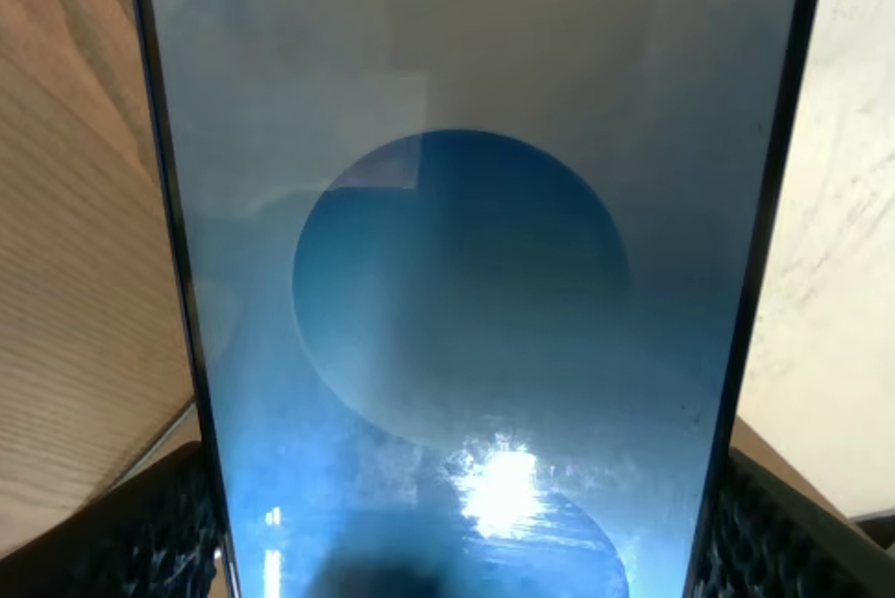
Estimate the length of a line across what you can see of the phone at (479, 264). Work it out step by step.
Actual size ~ 7.1 cm
Endpoints: (176, 264), (762, 264)
Apparent size = 762 - 176 = 586 px
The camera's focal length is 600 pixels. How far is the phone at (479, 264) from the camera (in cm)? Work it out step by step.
Distance from the camera = focal length * actual size / apparent size = 600 * 7.1 / 586 = 7.3 cm
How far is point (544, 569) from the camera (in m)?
0.09
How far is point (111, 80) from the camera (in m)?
0.19
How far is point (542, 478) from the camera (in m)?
0.08
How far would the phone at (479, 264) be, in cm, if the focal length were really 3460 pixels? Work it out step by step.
Distance from the camera = focal length * actual size / apparent size = 3460 * 7.1 / 586 = 41.9 cm
